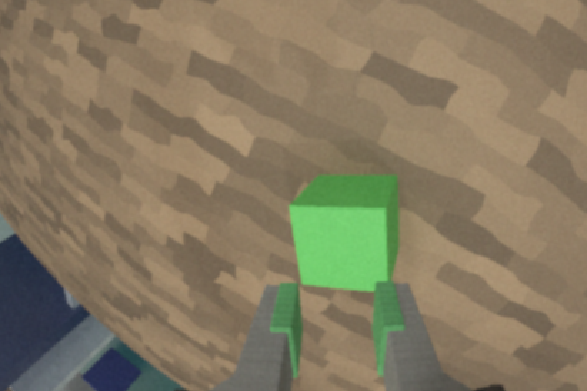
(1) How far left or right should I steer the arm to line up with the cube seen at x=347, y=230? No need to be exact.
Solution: Right 7 millimetres.
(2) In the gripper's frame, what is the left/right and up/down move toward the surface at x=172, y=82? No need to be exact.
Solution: Left 145 millimetres and up 67 millimetres.
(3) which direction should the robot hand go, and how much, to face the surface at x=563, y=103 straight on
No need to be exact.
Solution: Right 155 millimetres and up 61 millimetres.
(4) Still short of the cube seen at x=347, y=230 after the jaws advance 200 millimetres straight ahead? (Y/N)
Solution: N.
